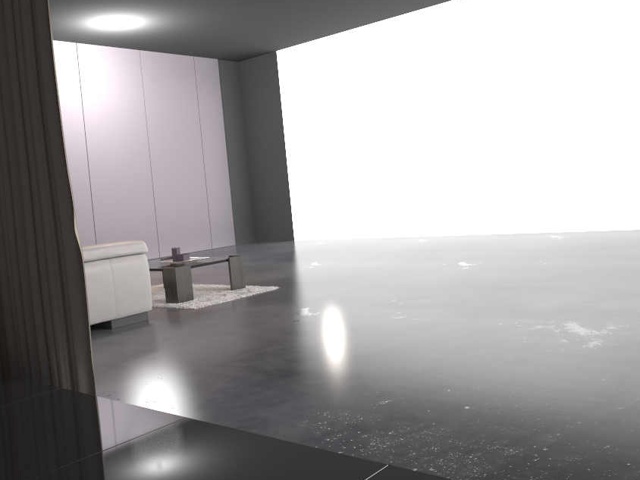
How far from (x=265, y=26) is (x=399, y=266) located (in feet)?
14.2

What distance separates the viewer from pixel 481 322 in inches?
138

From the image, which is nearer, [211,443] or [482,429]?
[211,443]

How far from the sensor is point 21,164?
2092 millimetres

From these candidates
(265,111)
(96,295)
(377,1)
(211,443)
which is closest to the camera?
(211,443)

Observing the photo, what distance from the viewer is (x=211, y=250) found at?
10155 mm

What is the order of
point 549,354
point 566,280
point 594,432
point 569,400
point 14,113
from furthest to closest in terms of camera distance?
point 566,280 > point 549,354 > point 569,400 > point 14,113 > point 594,432

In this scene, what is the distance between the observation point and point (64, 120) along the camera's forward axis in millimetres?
8526

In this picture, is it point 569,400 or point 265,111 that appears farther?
point 265,111

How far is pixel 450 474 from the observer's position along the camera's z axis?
1764mm

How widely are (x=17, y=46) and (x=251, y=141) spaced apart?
899 cm

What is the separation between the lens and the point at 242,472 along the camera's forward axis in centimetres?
114

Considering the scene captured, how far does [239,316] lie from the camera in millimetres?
4313

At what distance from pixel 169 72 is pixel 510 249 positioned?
5802mm

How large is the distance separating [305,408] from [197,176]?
8197 millimetres

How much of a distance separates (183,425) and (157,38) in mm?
8294

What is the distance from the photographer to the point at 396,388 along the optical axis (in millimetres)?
2518

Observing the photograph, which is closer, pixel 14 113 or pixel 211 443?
pixel 211 443

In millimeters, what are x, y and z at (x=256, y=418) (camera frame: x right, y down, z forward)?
(-216, 607, 2320)

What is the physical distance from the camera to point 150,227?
9.54m

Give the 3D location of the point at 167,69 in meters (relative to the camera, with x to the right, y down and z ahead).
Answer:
(-2.26, -2.54, 9.82)

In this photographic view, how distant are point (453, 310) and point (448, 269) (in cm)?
176

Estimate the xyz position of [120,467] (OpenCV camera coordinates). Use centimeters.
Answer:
(-35, 40, 120)
